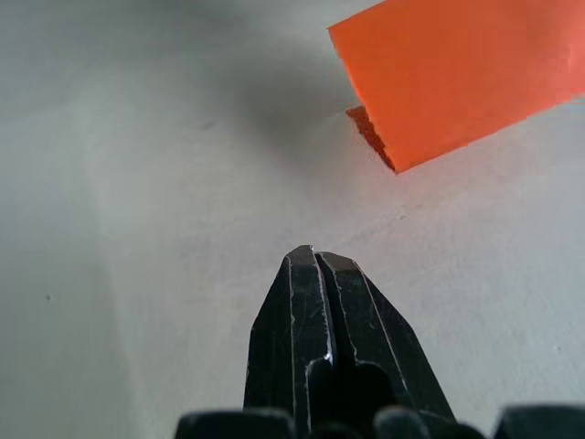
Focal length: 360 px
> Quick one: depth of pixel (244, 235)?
Somewhere near 168mm.
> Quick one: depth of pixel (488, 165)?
Somewhere near 201mm.
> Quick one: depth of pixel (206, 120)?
Somewhere near 199mm.
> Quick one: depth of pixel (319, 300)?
Somewhere near 69mm.
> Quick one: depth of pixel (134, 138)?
Somewhere near 189mm.
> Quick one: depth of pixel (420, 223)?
Somewhere near 180mm.
